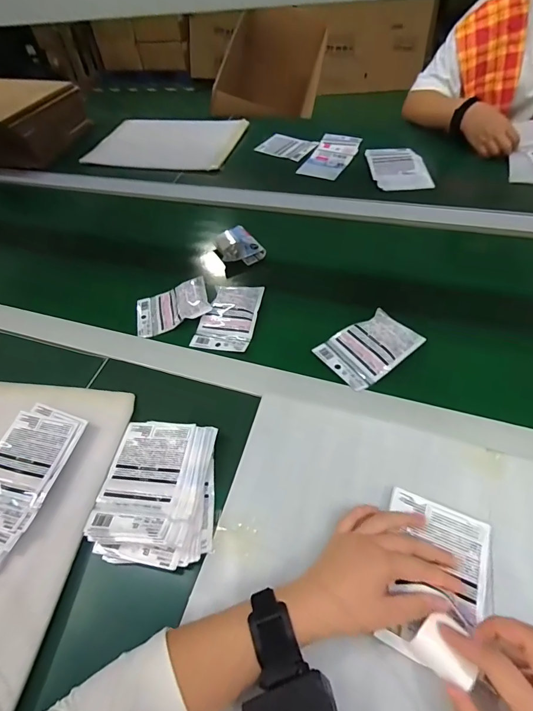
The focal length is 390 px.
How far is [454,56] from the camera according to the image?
35.81 inches

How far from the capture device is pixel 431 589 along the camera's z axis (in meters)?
0.359

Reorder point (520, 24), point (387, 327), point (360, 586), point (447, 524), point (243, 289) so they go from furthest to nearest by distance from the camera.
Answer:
point (520, 24) > point (243, 289) > point (387, 327) > point (447, 524) > point (360, 586)

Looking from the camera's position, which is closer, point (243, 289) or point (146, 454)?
point (146, 454)

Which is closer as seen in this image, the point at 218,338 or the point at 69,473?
the point at 69,473

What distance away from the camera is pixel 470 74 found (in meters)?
0.939

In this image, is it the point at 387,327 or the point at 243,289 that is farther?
the point at 243,289

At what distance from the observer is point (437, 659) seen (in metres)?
0.340

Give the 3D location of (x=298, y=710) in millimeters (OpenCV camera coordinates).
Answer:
(25, 278, 320)

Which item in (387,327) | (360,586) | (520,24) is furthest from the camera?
(520,24)

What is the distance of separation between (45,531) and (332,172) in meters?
0.857

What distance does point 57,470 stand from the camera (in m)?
0.472

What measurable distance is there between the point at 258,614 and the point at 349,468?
18.2 cm

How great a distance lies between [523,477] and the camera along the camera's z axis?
45.7 centimetres

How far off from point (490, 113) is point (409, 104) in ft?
0.873

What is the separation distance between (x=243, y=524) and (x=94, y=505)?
0.172 metres

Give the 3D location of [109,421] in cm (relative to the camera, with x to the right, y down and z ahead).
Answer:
(-21.4, 9.0, 51.8)

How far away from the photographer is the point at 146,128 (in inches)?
42.25

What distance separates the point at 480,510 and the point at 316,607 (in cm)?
21.1

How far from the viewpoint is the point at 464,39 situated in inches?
35.04

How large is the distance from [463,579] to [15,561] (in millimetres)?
466

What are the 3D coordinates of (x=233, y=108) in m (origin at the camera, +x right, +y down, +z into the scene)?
(-0.097, -0.716, 1.091)

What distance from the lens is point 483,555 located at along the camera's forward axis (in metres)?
0.405
